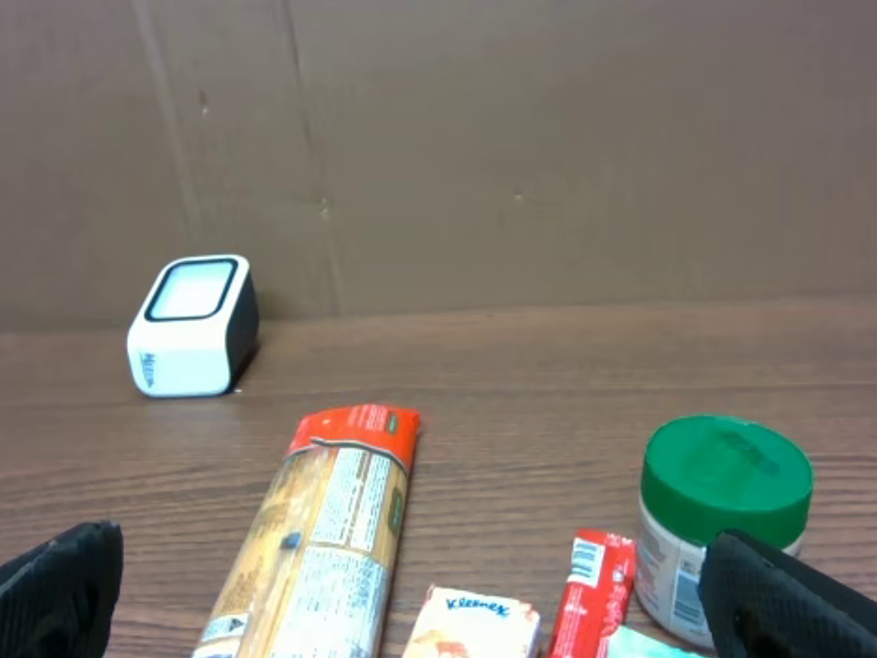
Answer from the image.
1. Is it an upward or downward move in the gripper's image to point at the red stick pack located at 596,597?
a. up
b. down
b. down
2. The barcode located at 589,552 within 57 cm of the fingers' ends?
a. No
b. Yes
b. Yes
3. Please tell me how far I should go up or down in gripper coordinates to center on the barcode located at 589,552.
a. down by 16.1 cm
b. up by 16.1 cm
a. down by 16.1 cm
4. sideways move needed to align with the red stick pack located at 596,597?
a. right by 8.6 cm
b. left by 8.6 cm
a. right by 8.6 cm
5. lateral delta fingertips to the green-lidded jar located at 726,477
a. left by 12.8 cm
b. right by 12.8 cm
b. right by 12.8 cm
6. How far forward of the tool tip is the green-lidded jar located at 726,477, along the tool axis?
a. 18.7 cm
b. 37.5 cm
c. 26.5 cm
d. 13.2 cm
d. 13.2 cm
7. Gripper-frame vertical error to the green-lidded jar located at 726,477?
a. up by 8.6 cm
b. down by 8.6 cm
b. down by 8.6 cm
